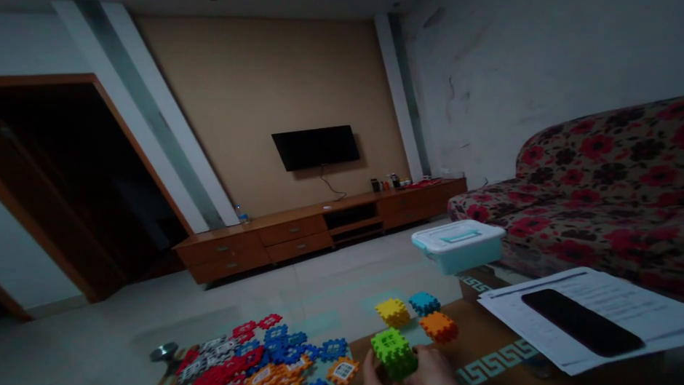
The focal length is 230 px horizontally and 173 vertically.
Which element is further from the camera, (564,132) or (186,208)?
(186,208)

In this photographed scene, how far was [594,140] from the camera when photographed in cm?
108.6

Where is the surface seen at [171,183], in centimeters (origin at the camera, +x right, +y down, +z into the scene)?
(-134.4, -8.0, 204.9)

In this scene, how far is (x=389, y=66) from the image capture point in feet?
7.563

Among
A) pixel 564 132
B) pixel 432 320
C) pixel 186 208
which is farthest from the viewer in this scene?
pixel 186 208

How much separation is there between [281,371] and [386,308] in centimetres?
24.2

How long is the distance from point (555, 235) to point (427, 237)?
0.578 m

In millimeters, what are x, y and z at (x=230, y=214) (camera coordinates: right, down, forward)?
(-992, 275, 2218)

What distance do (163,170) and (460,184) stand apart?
270.1cm

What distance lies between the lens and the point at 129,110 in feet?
5.994

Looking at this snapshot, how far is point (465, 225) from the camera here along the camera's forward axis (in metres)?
0.707

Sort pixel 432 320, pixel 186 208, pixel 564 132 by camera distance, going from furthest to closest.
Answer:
pixel 186 208
pixel 564 132
pixel 432 320

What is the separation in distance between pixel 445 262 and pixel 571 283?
28.7 cm

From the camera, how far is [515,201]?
117.0 cm

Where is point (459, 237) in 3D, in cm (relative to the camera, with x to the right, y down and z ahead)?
(35.1, 17.9, 63.4)

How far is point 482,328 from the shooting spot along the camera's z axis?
0.642 m

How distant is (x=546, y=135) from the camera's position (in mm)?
1310

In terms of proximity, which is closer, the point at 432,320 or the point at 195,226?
the point at 432,320

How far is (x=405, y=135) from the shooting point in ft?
8.385

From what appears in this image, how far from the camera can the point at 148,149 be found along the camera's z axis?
6.380ft

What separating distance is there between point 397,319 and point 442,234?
358 millimetres

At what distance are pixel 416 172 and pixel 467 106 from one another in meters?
1.016
